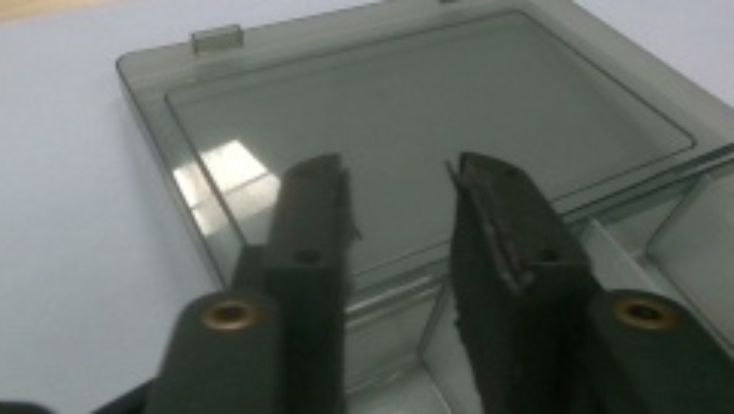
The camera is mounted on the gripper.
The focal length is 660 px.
measured distance the spot at pixel 534,105 to the box lid at 223,171:
136 millimetres
farther from lens, the box lid at 223,171 or the spot at pixel 406,302:
the box lid at 223,171
which nearer the spot at pixel 528,238 or the spot at pixel 534,105:
the spot at pixel 528,238
the spot at pixel 504,187 z distance from camera:
98 millimetres
